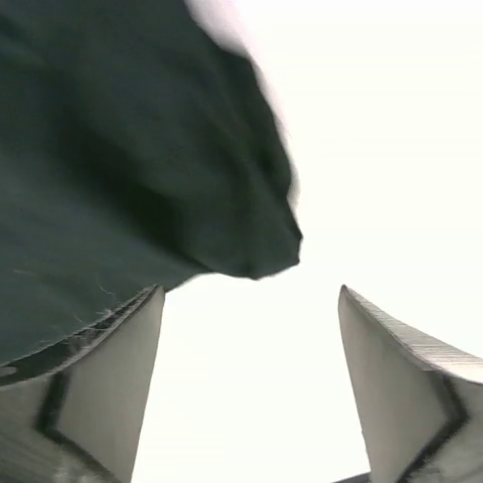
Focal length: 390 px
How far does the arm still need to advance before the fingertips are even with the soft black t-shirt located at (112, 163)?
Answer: 8.8 centimeters
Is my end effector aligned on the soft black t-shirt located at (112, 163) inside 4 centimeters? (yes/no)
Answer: no
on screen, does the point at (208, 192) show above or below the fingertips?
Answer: above
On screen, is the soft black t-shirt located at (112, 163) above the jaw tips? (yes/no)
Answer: yes
